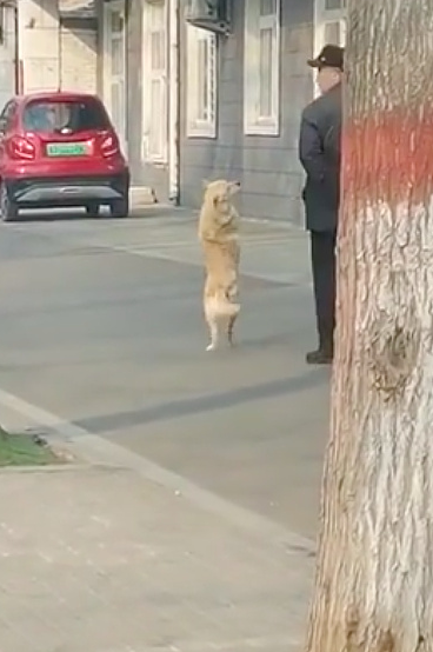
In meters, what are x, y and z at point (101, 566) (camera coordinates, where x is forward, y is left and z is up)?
(7.31, 0.42, -0.88)

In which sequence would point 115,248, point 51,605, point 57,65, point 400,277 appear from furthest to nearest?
1. point 57,65
2. point 115,248
3. point 51,605
4. point 400,277

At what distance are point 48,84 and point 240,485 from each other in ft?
90.4

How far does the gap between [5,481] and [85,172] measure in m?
18.8

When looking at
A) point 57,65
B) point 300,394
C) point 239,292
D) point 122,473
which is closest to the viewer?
point 122,473

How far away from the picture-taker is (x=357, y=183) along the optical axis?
472 centimetres

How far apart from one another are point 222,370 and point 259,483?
3.48 metres

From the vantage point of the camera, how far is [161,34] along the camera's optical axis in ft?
101

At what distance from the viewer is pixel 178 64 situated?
95.8ft

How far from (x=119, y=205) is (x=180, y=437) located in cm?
1806

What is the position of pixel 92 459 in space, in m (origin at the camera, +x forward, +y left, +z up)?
(9.59, 0.59, -0.64)

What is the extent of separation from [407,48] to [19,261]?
16825mm

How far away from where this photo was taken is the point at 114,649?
6.22 meters

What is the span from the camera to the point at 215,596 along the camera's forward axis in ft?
22.5

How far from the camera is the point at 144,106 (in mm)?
31698

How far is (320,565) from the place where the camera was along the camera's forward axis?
16.0 feet

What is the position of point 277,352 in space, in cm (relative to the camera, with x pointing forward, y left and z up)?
(1322, -40, -17)

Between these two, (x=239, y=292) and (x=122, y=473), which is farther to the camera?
(x=239, y=292)

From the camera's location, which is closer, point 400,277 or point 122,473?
point 400,277

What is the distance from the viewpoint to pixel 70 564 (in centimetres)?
735

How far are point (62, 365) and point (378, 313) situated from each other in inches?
335

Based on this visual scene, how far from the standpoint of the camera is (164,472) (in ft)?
30.2

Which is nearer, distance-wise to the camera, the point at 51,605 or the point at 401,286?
the point at 401,286
